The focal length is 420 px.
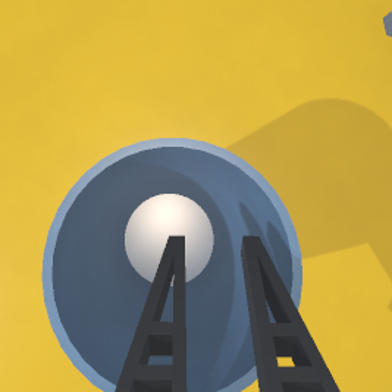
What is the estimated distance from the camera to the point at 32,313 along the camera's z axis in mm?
236

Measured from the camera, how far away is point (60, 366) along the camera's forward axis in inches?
9.33

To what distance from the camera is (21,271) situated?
9.27 inches

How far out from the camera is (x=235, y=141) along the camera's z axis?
24.6cm

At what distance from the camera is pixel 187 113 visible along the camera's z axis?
24.4 centimetres

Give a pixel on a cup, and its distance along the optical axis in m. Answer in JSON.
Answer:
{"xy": [125, 257], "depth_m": 0.230}

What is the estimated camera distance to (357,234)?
0.250 meters

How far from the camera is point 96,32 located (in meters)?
0.240
